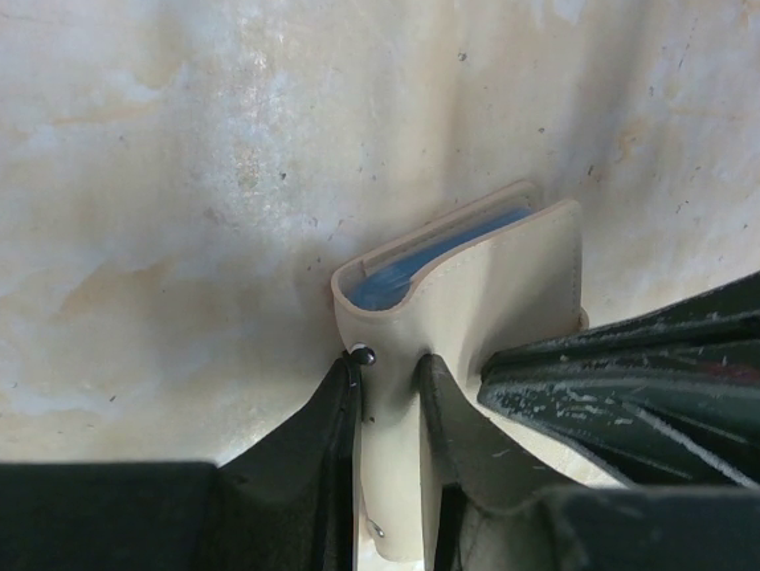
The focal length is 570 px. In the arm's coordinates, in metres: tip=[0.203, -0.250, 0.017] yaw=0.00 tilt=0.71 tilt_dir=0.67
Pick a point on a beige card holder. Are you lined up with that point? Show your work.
Beige card holder: at (490, 301)
Spot straight below the gripper: (389, 369)
Gap right in the picture ≈ 0.027 m
Gap up in the picture ≈ 0.015 m
Picture right, in the arm's axes = (cos(yaw), sin(yaw)) = (cos(0.00), sin(0.00)) = (1.000, 0.000)
Picture up, in the arm's axes = (-sin(yaw), cos(yaw)) = (0.000, 1.000)
Move = gap right × picture right + gap up × picture up = 0.027 × (1.000, 0.000) + 0.015 × (0.000, 1.000) = (0.027, 0.015) m
Target = tip + move = (0.203, -0.250) + (0.027, 0.015) = (0.230, -0.235) m
Distance to move = √(0.027² + 0.015²) = 0.031 m
Lined up (within 0.02 m)? 0.031 ≥ 0.02, so no
